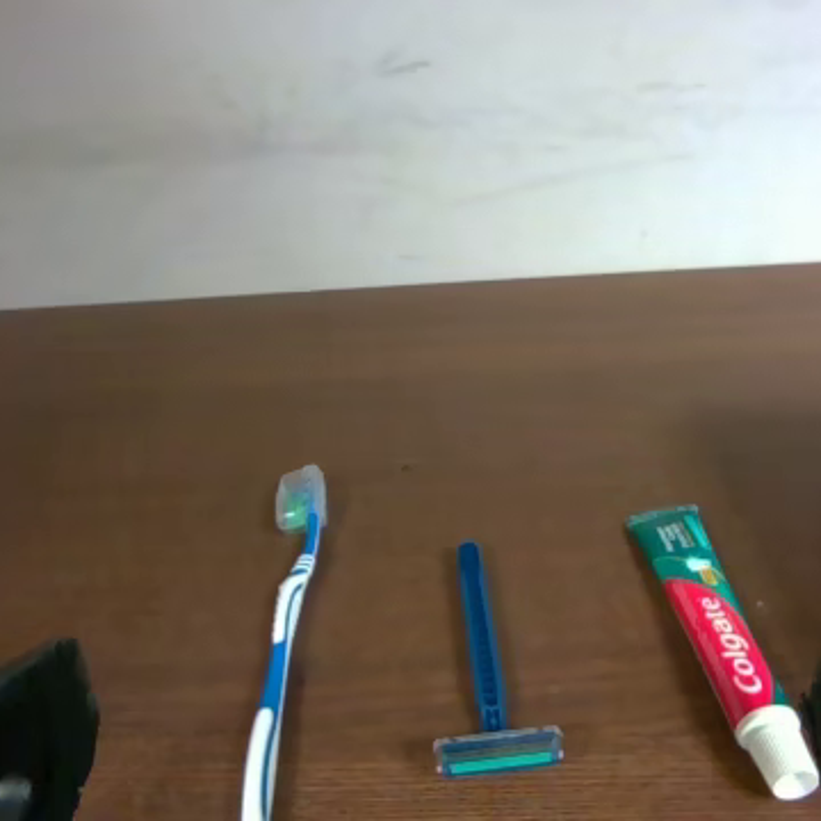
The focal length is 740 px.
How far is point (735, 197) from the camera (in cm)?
59.3
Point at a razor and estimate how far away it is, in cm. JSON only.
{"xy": [477, 664], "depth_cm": 29.6}
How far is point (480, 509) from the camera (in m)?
0.382
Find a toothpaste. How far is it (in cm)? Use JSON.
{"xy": [719, 646], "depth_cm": 28.0}
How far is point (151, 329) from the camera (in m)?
0.590
